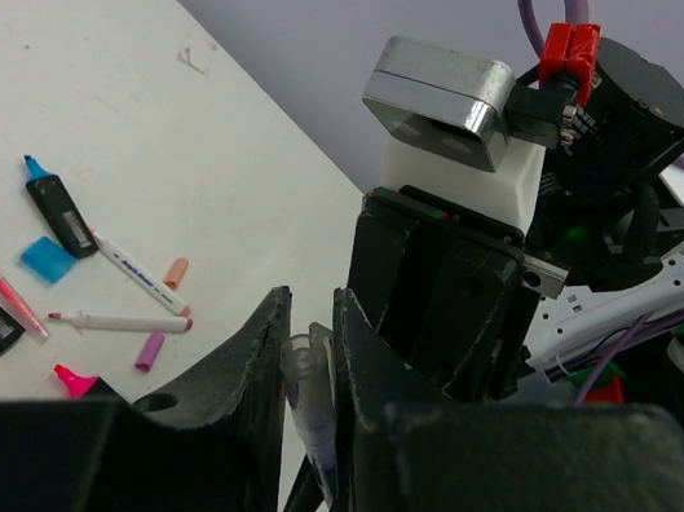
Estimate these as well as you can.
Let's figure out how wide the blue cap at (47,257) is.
3.2 cm

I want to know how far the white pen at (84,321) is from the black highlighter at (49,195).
10.9 cm

